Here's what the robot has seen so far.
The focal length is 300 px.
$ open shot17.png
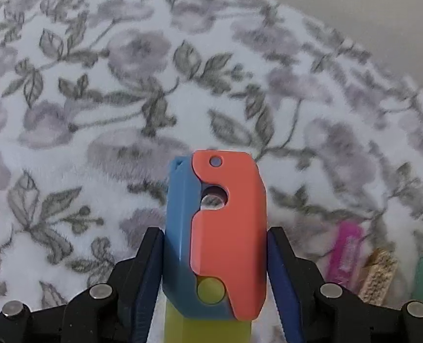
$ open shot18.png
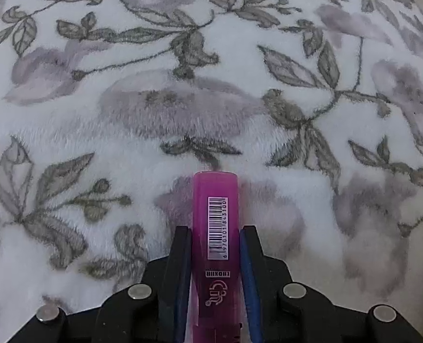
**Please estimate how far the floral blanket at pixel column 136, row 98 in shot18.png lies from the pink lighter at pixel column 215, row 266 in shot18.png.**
94 mm

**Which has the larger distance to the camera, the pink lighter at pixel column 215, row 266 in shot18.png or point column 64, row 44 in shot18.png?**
point column 64, row 44 in shot18.png

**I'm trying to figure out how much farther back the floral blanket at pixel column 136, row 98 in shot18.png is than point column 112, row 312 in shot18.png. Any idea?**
81 mm

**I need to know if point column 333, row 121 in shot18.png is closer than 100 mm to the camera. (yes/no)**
no

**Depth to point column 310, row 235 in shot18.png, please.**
137 mm

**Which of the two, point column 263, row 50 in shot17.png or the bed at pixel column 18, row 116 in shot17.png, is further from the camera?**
point column 263, row 50 in shot17.png

